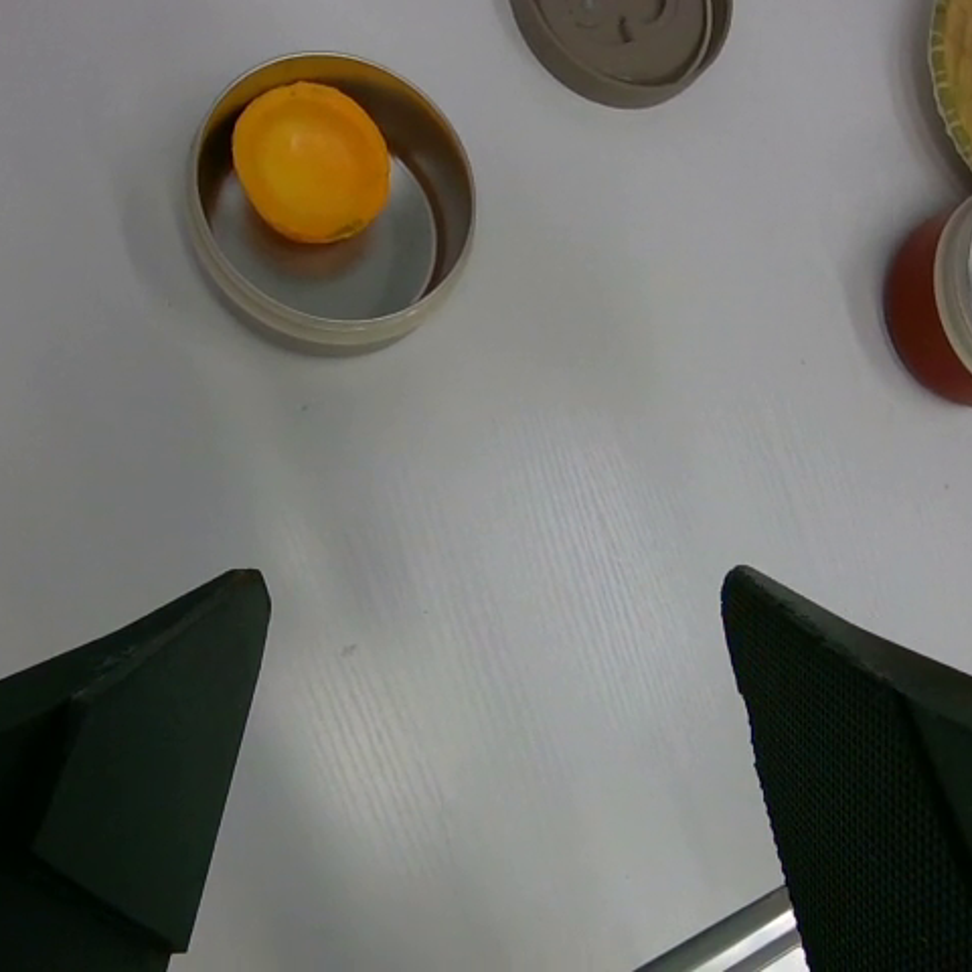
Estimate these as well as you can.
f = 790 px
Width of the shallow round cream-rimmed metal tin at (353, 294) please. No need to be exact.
approximately 5 inches
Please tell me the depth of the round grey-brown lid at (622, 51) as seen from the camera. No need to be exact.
approximately 16 inches
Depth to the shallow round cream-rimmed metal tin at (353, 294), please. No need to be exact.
approximately 14 inches
